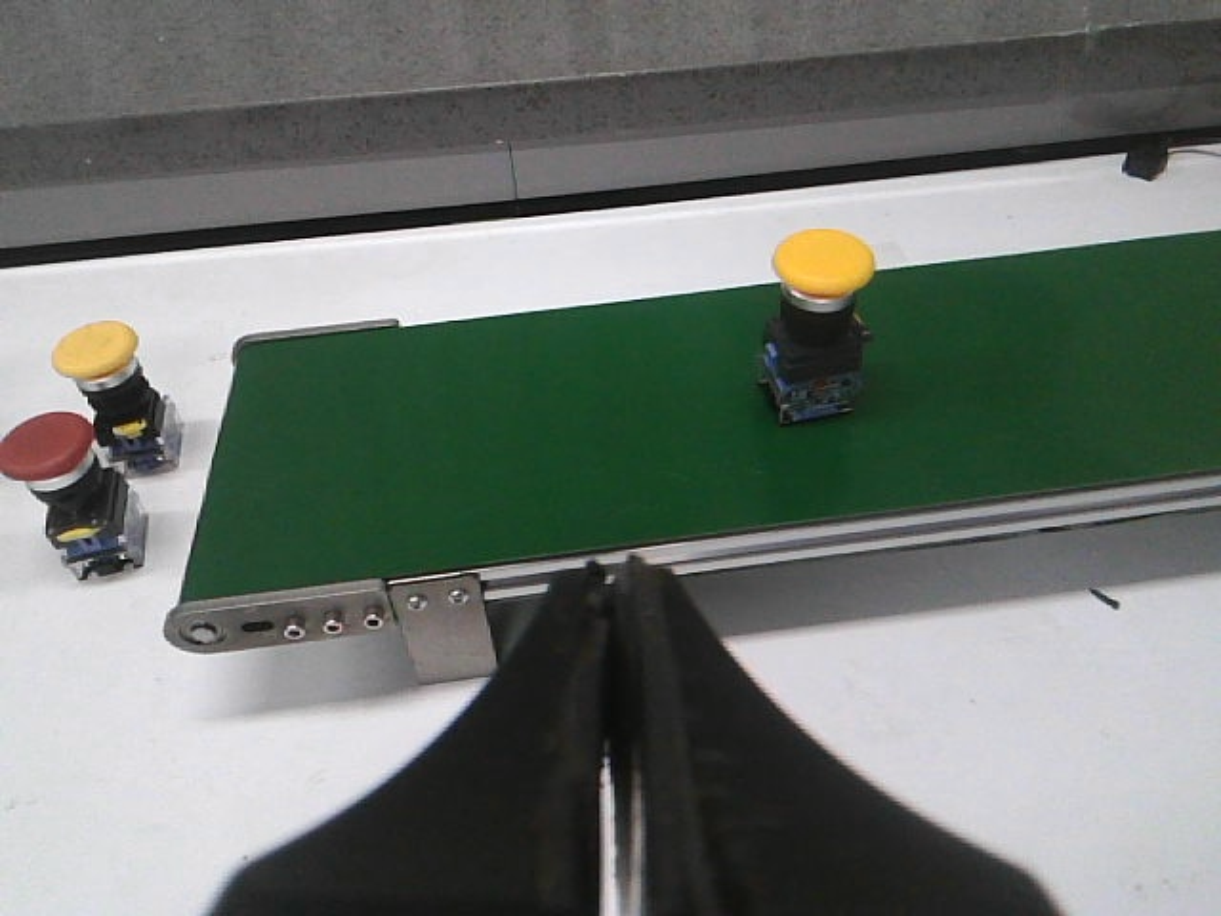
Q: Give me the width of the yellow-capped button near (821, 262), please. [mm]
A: approx. 37 millimetres
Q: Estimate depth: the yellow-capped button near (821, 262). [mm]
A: approx. 351 millimetres
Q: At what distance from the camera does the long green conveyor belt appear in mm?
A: approx. 393 millimetres
